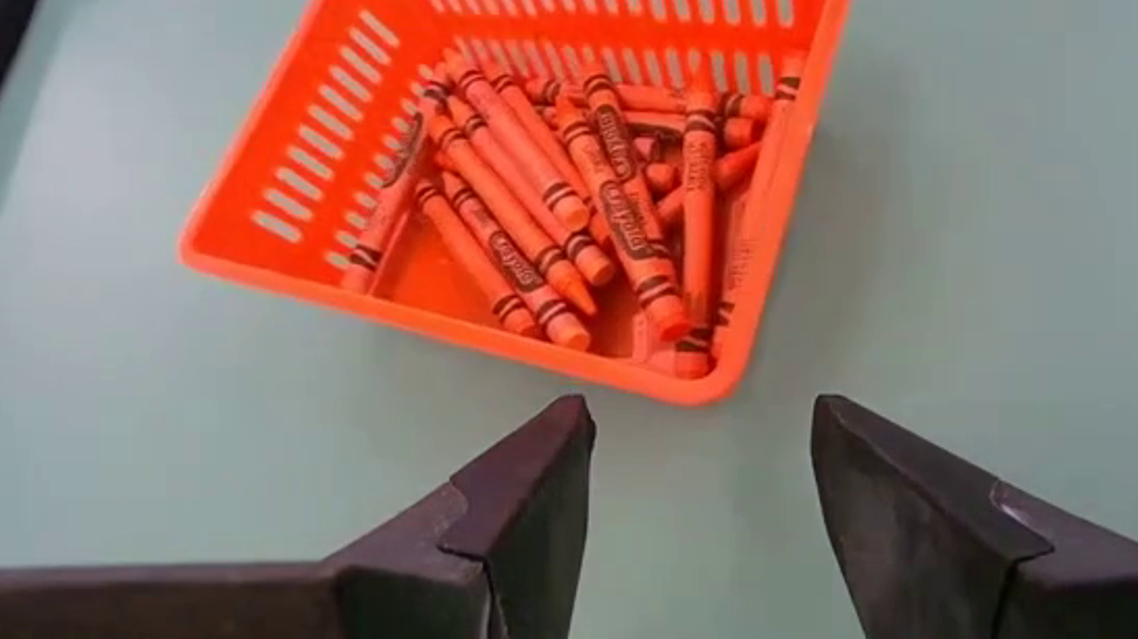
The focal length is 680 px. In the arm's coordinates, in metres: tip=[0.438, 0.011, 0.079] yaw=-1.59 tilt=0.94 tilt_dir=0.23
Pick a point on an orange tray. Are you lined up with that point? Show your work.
Orange tray: at (591, 15)
Where the gripper would land if it went straight down: (764, 520)
Gap right in the picture ≈ -0.027 m
Gap up in the picture ≈ 0.131 m
Picture right, in the arm's axes = (cos(yaw), sin(yaw)) = (cos(-1.59), sin(-1.59)) = (-0.019, -1.000)
Picture up, in the arm's axes = (-sin(yaw), cos(yaw)) = (1.000, -0.019)
Move = gap right × picture right + gap up × picture up = -0.027 × (-0.019, -1.000) + 0.131 × (1.000, -0.019) = (0.132, 0.025) m
New position = tip + move = (0.438, 0.011) + (0.132, 0.025) = (0.570, 0.036) m
Length of the move = √(0.132² + 0.025²) = 0.134 m
Lined up (within 0.02 m)? 0.134 ≥ 0.02, so no
